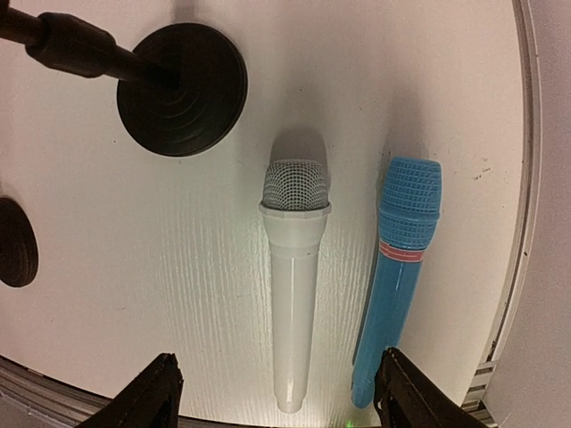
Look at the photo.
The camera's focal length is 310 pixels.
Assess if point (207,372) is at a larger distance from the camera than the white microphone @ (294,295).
Yes
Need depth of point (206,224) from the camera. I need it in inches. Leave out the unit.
9.7
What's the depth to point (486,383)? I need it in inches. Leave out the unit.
11.2
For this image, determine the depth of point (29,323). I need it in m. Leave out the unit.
0.298
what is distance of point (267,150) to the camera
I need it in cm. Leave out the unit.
23.1
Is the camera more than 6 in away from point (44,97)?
Yes
